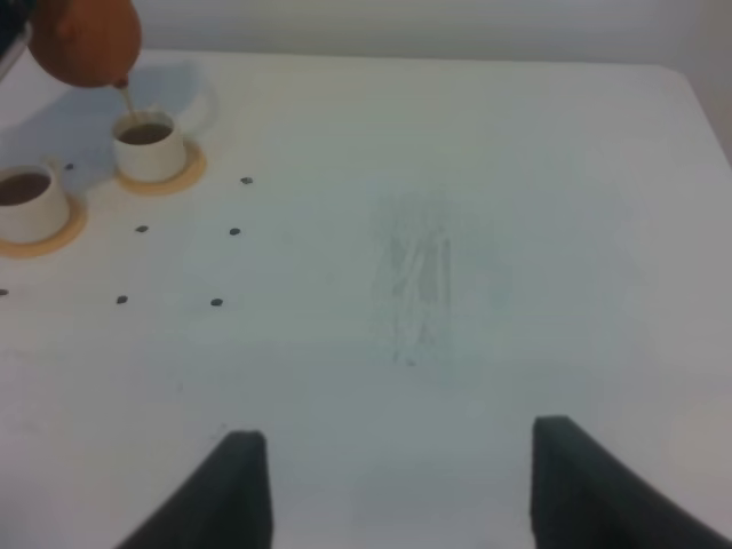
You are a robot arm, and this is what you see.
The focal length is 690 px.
What is the distance between the point at (413, 454) and the teapot at (81, 40), measured point to point? -> 0.328 m
how far is the point at (602, 121) from the point at (471, 245) in real life -> 0.201 m
In this photo, does the teapot at (81, 40) lie less than 0.2 m from the point the shot was taken from? (yes/no) -> No
How far back from the lens is the point at (108, 392)? -> 0.419 m
The point at (602, 121) is how far from the camera? -> 0.608 m
